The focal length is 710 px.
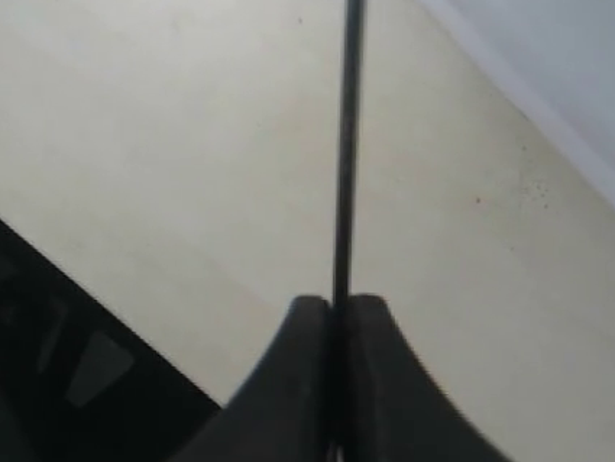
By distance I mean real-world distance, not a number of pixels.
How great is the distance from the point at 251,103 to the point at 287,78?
17 millimetres

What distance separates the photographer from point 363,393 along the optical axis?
0.09 meters

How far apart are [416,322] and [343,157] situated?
0.193 feet

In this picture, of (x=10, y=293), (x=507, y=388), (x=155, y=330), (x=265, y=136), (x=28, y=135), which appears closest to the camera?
(x=507, y=388)

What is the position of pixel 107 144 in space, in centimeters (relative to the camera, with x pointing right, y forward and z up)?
(-7.9, 28.7, 3.5)

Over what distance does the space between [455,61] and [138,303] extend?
0.15m

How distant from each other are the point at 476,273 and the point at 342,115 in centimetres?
6.8

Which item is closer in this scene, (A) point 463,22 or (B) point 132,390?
(A) point 463,22

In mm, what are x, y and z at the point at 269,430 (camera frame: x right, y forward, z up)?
(-4, 80, -21)

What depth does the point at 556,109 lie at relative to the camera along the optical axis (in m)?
0.20

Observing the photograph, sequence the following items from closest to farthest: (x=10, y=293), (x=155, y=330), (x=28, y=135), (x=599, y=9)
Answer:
(x=599, y=9), (x=155, y=330), (x=28, y=135), (x=10, y=293)

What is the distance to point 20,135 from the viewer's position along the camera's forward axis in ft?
1.01

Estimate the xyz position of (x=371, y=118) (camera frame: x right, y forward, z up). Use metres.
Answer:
(0.021, 0.234, 0.037)

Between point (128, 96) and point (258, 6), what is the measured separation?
6.7 centimetres

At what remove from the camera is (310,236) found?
0.25 meters

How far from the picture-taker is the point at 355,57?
0.23 meters

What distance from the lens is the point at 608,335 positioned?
20.5 centimetres

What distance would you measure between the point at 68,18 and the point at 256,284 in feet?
0.45

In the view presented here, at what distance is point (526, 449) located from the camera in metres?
0.22

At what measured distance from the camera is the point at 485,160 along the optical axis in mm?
217

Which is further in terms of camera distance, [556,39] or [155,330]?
[155,330]

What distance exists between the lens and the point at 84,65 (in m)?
0.29

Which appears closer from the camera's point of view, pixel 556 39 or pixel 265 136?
pixel 556 39
